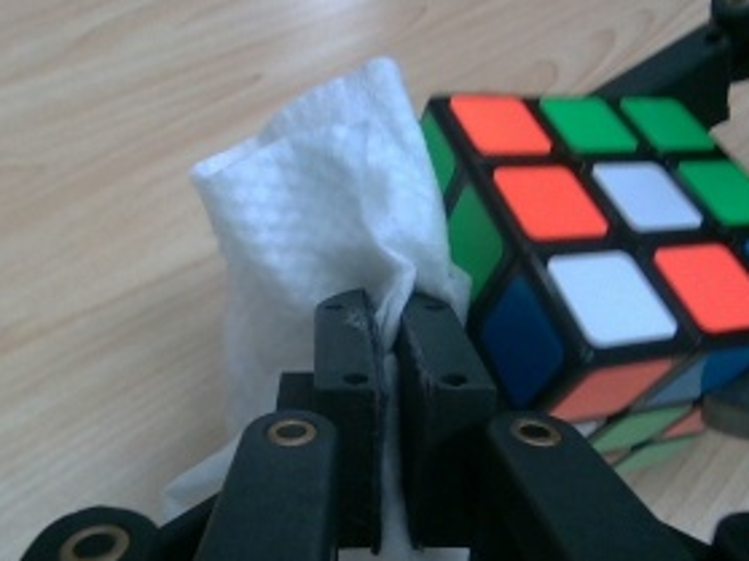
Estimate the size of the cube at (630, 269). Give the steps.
Actual size ≈ 5.8 cm
Edge pixels: (507, 96), (714, 387)
Size in the image = √((714 − 507)² + (387 − 96)²) = 357 px
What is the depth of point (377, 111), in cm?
9.3
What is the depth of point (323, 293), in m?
0.10
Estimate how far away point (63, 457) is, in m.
0.14
